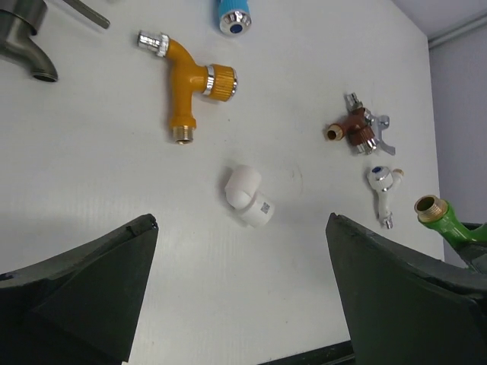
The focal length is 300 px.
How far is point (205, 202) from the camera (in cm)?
32.4
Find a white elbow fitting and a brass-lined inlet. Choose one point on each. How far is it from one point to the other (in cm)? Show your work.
White elbow fitting: pixel (254, 208), depth ≈ 32.1 cm
Brass-lined inlet: pixel (430, 208), depth ≈ 25.2 cm
Difference in the image plane ≈ 14.8 cm
Depth difference = 32.1 − 25.2 = 6.9 cm
Distance = √(difference in the image plane² + depth difference²) = √(14.8² + 6.9²) = 16.3 cm
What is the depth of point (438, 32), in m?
0.777
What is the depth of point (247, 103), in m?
0.377
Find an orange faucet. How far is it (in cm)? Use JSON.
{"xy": [214, 80], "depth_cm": 31.1}
